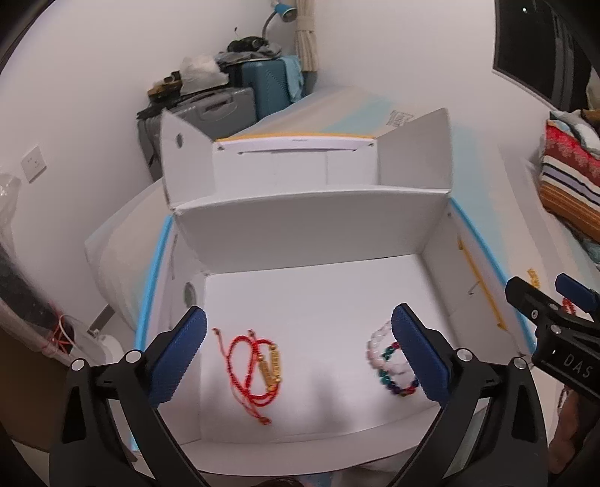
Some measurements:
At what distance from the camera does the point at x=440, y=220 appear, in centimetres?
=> 27.0 cm.
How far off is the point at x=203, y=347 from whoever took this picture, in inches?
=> 9.4 in.
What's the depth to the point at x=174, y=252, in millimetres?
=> 213 mm.
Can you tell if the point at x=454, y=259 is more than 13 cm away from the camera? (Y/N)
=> Y.
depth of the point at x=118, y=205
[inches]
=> 27.9 in.
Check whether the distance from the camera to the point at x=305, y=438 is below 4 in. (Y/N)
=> N.
